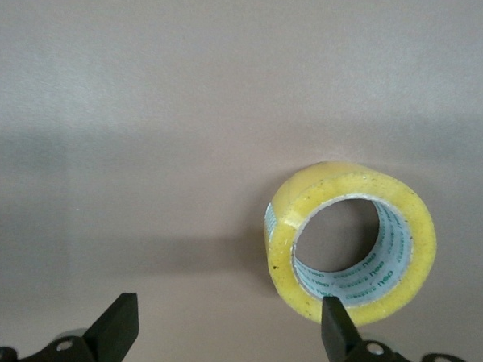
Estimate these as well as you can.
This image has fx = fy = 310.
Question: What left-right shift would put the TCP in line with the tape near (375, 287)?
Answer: Right: 9.8cm.

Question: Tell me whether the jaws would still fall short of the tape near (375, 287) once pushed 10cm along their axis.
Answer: No.

